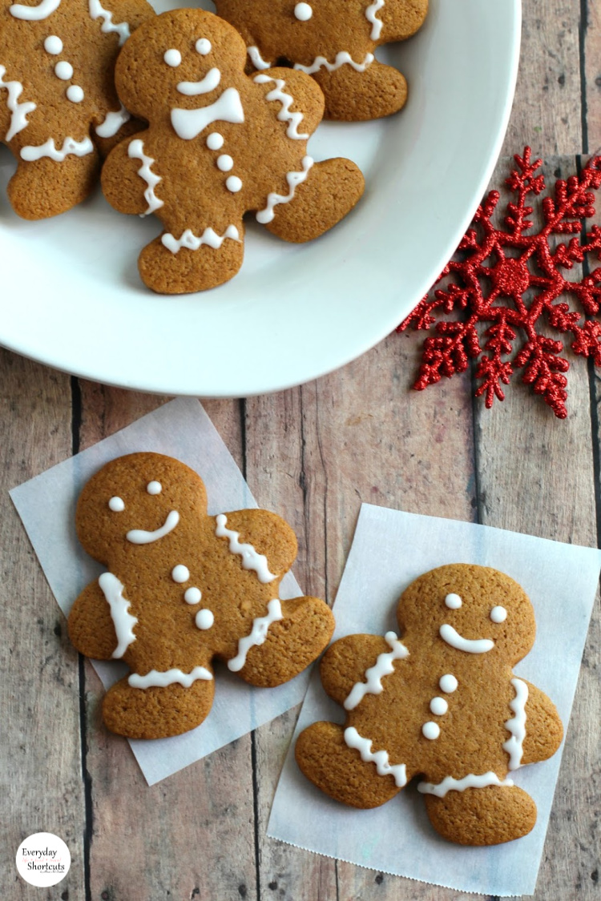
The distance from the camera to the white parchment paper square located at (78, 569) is 47 cm.
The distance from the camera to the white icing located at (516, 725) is 45 cm.
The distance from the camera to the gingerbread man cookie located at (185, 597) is 45 cm.
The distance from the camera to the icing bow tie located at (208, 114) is 44 cm.
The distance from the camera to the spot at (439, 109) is 45 cm.
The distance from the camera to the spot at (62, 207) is 45 cm.
